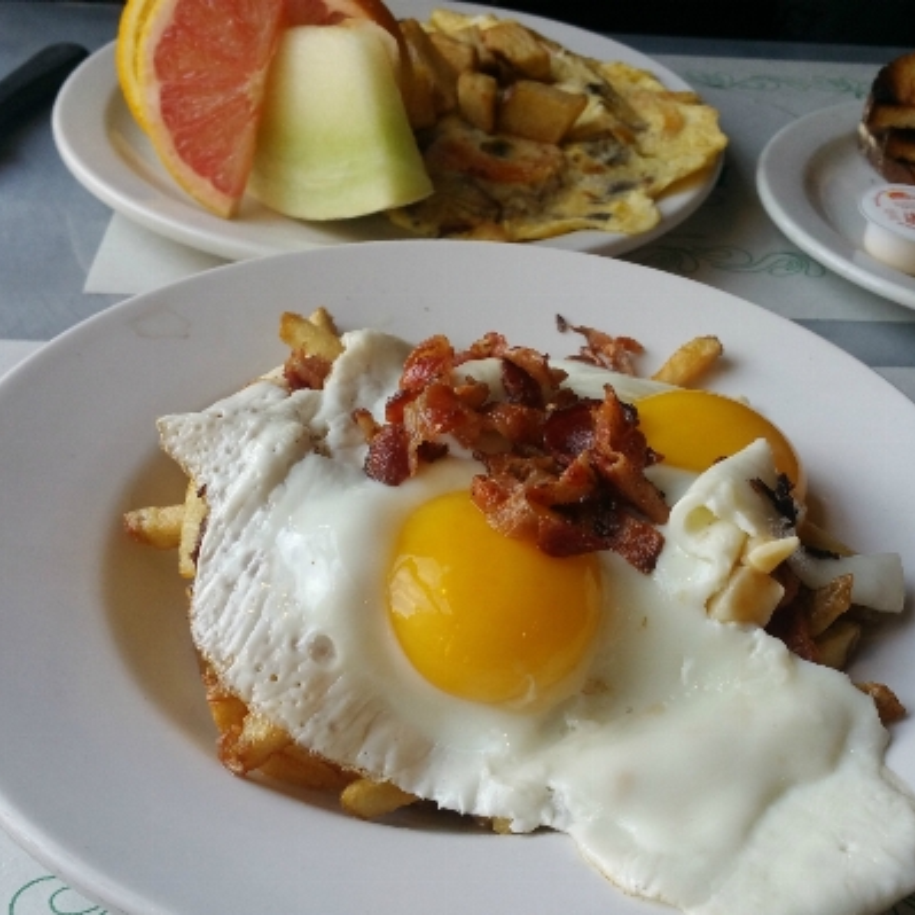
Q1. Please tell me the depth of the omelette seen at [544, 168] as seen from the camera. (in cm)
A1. 44.7 centimetres

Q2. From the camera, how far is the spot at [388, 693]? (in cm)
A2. 26.8 centimetres

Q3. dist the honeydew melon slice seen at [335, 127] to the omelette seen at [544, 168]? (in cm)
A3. 7.3 centimetres

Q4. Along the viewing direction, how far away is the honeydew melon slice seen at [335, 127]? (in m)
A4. 0.420 metres

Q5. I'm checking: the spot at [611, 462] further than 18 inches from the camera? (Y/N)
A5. N

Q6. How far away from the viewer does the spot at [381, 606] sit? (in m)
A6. 0.271 metres

